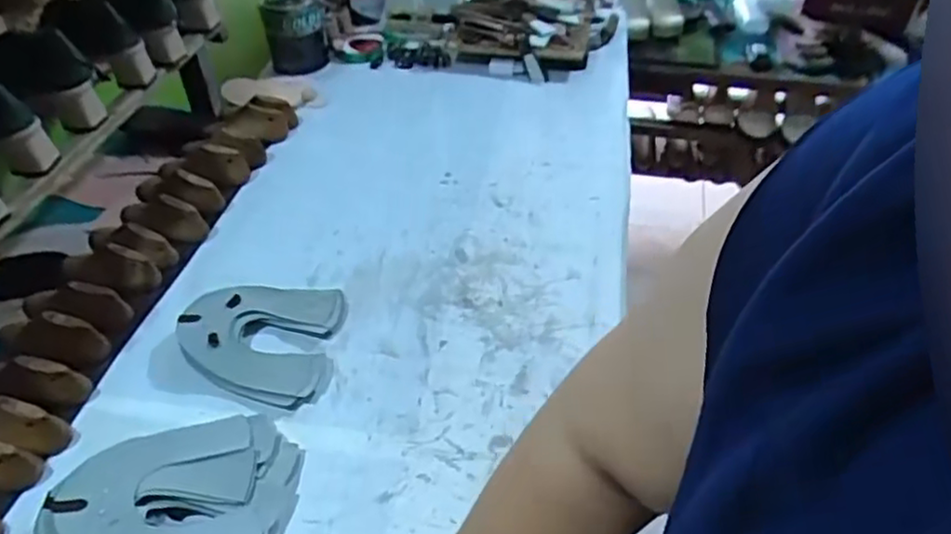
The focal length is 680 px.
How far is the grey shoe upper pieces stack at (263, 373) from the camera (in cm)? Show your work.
Edges: (176, 323), (342, 321)
Physical size ~ 19.3 cm
Size in the image = sqrt((342 - 176)**2 + (323 - 321)**2) = 166 px
Depth = focal length * physical size / size in the image = 680 * 19.3 / 166 = 79.1 cm
